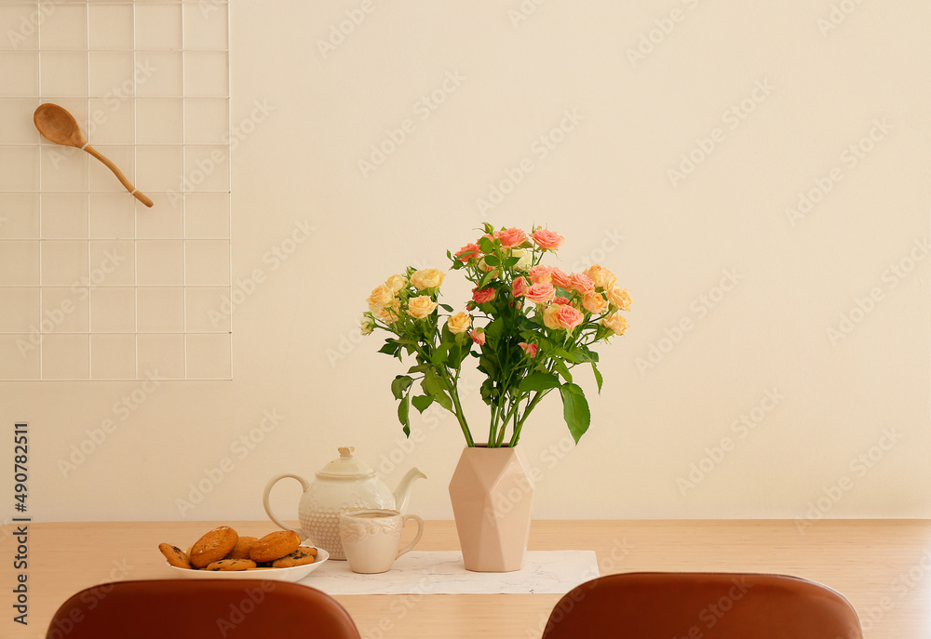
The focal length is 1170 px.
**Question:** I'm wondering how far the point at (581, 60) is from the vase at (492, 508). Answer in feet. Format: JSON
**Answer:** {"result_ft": 3.7}

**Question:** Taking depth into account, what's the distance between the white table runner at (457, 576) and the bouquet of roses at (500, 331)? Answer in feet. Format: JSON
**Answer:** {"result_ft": 1.1}

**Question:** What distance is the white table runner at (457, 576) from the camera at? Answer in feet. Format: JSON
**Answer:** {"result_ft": 5.4}

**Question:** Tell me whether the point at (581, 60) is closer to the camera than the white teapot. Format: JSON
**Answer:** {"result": false}

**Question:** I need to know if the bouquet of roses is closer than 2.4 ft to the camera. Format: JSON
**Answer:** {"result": false}

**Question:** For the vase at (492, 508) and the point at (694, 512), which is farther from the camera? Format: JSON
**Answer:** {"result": "point at (694, 512)"}

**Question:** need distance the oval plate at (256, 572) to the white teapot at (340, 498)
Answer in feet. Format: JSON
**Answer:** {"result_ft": 0.7}

